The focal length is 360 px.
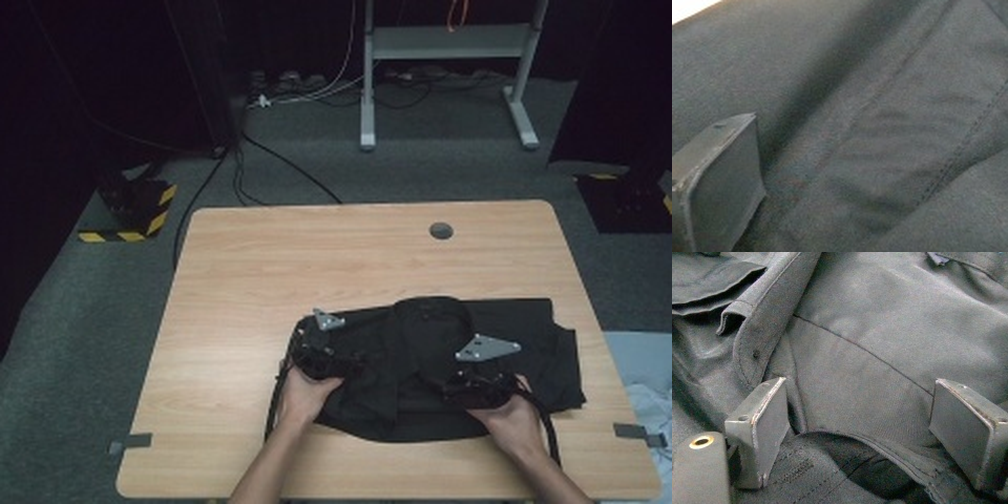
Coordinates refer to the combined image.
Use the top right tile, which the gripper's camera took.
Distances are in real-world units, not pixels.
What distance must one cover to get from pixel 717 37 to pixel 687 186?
0.10 metres

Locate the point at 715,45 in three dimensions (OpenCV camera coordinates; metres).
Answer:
(-0.051, -0.033, 0.150)

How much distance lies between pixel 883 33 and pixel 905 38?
0.01m

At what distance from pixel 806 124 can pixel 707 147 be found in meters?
0.07

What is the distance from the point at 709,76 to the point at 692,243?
0.09 m

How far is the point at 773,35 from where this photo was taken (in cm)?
15.5

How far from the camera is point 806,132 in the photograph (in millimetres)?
150

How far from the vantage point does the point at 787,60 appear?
0.15 meters

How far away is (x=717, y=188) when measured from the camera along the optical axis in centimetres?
7.9

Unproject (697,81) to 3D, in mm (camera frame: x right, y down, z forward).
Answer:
(-55, -17, 143)

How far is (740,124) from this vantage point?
0.10 m

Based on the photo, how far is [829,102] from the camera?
155 mm

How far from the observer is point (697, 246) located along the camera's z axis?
2.80 inches

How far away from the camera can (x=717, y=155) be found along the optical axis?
0.08 m

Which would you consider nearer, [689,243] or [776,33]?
[689,243]

